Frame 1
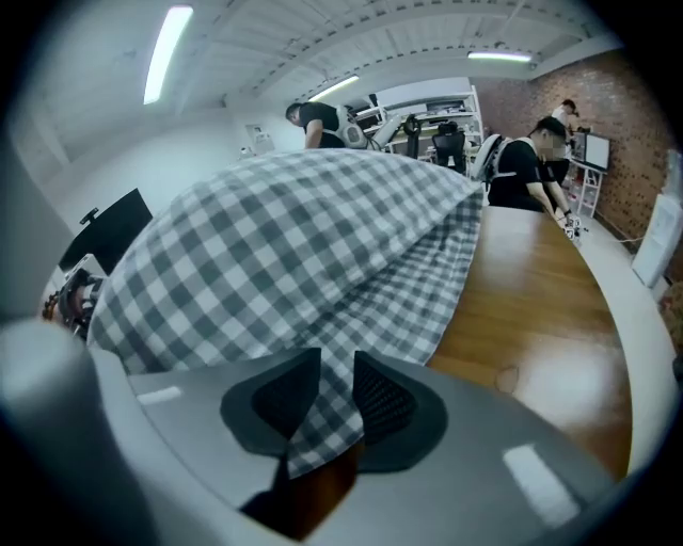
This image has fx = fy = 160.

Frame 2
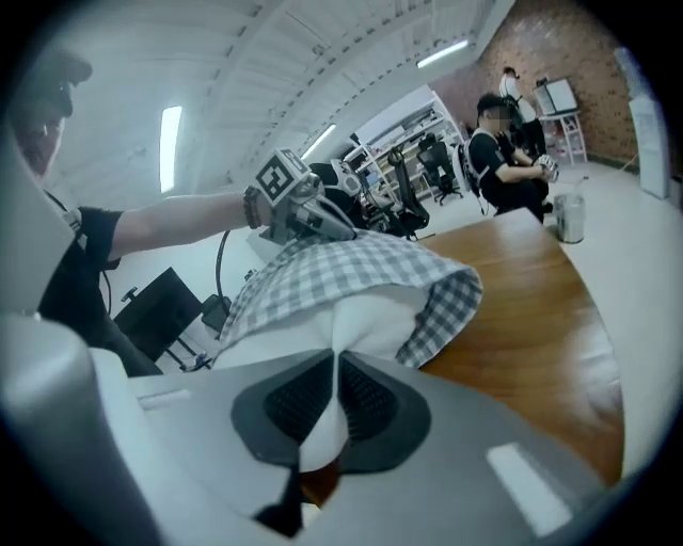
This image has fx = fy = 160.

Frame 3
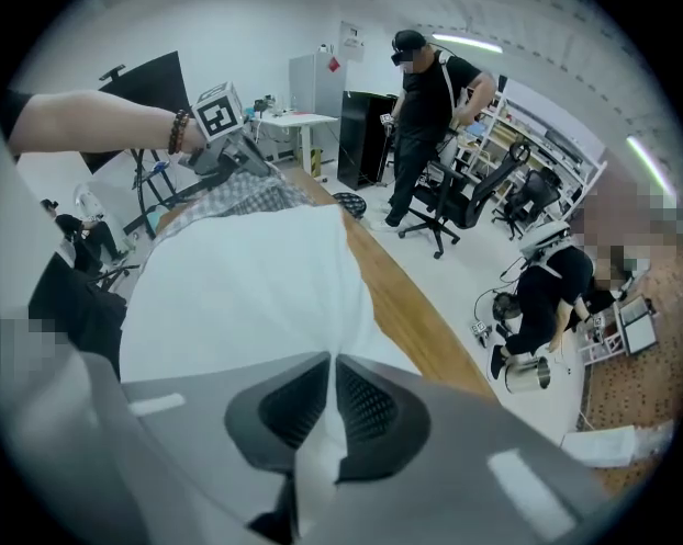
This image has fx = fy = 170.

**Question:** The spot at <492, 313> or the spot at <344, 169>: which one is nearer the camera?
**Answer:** the spot at <492, 313>

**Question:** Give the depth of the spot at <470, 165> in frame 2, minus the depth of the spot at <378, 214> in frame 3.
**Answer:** -62.8 cm

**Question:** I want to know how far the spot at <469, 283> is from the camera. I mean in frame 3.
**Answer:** about 124.5 cm

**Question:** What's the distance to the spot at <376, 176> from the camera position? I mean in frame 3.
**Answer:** about 178.4 cm

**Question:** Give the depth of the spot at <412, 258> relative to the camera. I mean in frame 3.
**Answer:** about 132.7 cm

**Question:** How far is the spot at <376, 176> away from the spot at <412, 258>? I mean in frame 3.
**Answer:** about 110.8 cm

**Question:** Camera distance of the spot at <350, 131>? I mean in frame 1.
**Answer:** about 100.9 cm

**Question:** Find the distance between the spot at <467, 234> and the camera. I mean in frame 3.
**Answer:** about 159.4 cm

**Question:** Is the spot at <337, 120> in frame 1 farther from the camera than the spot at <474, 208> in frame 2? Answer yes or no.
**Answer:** no

